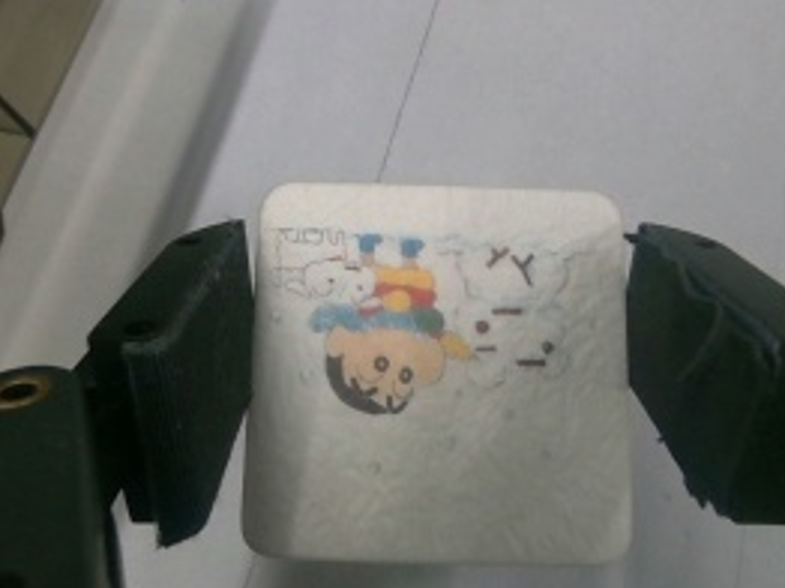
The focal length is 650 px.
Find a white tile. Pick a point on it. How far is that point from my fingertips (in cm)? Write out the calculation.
Where the fingertips would meet: at (424, 305), depth ≈ 10.8 cm
White tile: at (441, 379), depth ≈ 8.9 cm
Ahead = object depth − fingertip depth = 8.9 − 10.8 = -1.9 cm
Right of the fingertips ≈ 0.2 cm
Down from the fingertips ≈ 1.1 cm
Distance = √(ahead² + right² + down²) = √((-1.9)² + 0.2² + 1.1²) = 2.2 cm
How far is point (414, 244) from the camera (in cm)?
9.2
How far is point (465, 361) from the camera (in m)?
0.089
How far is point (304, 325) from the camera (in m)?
0.091
